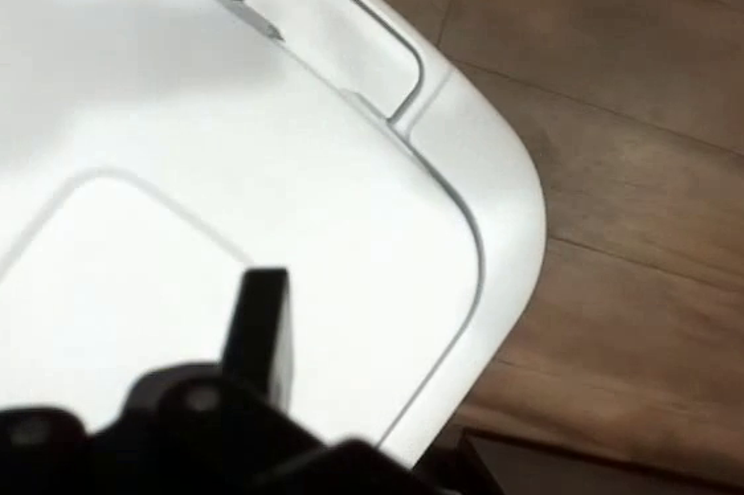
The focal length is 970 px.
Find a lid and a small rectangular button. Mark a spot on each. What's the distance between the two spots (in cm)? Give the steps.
Lid: pixel (159, 103), depth ≈ 41.1 cm
Small rectangular button: pixel (338, 40), depth ≈ 42.7 cm
Gap in the image plane ≈ 8.1 cm
Depth gap = 42.7 − 41.1 = 1.6 cm
Distance = √(gap in the image plane² + depth gap²) = √(8.1² + 1.6²) = 8.3 cm
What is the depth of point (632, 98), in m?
1.08
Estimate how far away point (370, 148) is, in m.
0.44
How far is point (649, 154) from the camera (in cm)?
109.2
